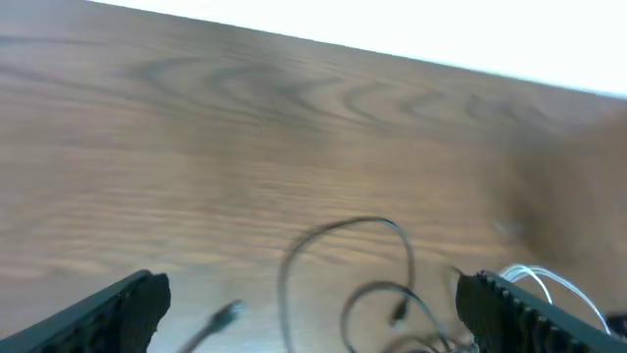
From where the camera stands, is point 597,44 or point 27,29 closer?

point 27,29

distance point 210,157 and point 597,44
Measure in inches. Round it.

about 27 in

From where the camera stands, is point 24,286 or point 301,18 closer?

point 24,286

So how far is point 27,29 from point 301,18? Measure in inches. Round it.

about 14 in

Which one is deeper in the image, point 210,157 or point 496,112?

point 496,112

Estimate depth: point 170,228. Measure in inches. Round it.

about 15 in

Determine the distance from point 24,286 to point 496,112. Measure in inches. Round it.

about 29 in

